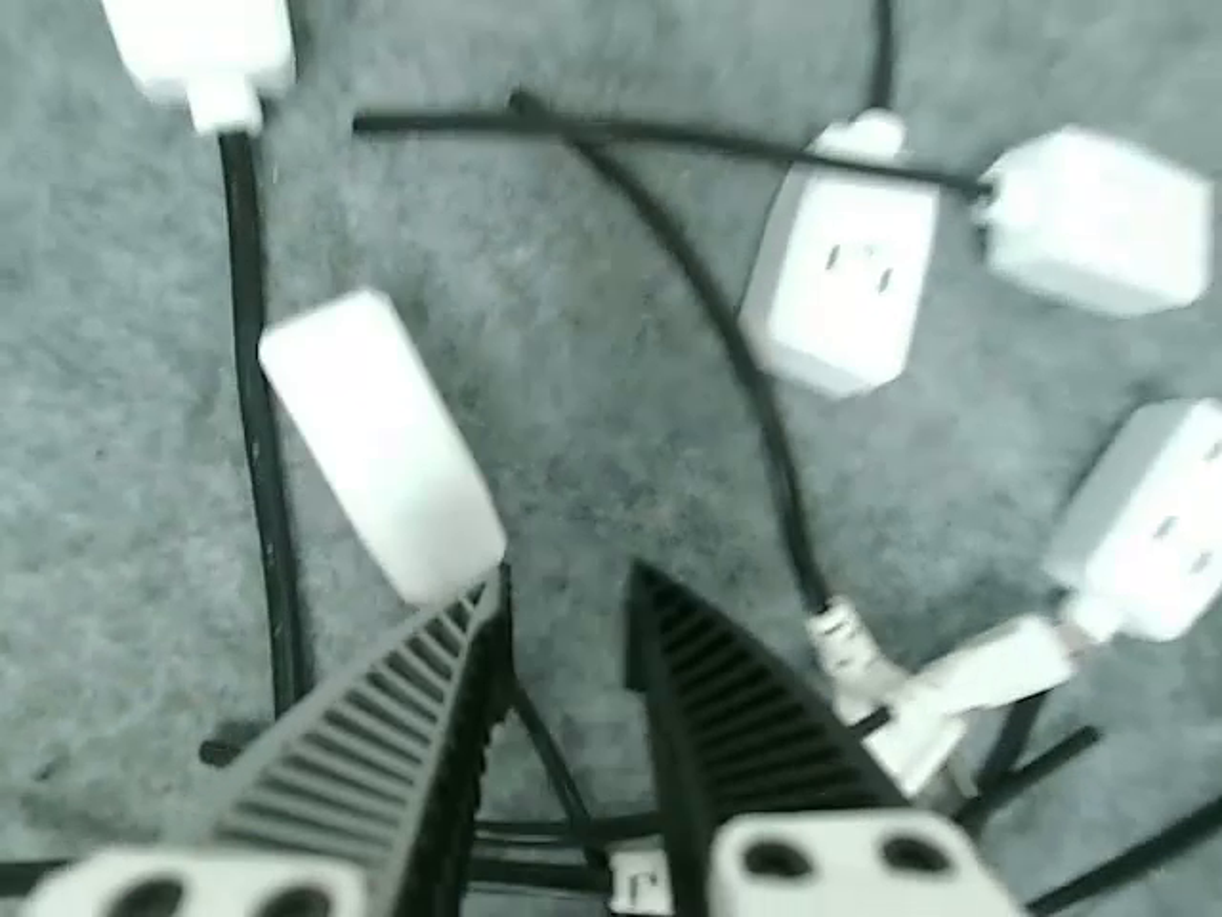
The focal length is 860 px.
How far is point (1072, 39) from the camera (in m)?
0.194
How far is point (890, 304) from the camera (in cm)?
16.9
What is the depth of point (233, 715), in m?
0.159
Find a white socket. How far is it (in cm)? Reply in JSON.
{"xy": [384, 446], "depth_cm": 14.8}
